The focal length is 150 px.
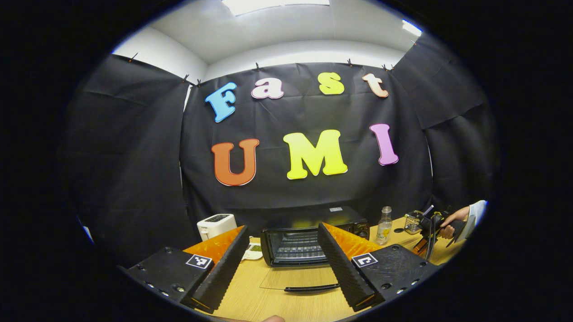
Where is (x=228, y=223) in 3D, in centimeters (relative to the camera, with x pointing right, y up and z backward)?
(-26.7, -32.4, -56.8)

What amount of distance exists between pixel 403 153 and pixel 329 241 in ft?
3.04

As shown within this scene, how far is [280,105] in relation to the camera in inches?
34.46

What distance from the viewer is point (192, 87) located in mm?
863

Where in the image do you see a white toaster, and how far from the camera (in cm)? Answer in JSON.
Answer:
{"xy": [217, 225], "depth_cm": 48.5}

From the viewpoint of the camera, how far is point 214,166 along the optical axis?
79.8 centimetres

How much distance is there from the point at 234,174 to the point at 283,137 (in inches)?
14.56

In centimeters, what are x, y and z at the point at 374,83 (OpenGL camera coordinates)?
(68.4, 69.1, -81.4)

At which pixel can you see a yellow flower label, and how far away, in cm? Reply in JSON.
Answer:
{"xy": [383, 226], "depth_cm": 38.2}

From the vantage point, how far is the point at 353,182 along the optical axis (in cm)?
72.3

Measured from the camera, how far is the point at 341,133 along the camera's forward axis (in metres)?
0.80

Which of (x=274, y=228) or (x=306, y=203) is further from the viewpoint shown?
(x=306, y=203)

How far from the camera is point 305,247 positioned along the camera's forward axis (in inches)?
17.64

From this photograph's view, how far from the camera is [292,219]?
17.82 inches

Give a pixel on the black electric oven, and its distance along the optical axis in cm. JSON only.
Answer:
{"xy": [309, 225], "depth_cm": 37.8}

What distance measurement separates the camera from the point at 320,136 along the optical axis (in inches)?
31.69

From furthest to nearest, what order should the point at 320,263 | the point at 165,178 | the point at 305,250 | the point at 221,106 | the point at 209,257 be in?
the point at 221,106
the point at 165,178
the point at 305,250
the point at 320,263
the point at 209,257

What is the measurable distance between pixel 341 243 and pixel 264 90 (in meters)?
1.05

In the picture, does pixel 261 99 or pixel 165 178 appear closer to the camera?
pixel 165 178

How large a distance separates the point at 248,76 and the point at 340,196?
1146 mm
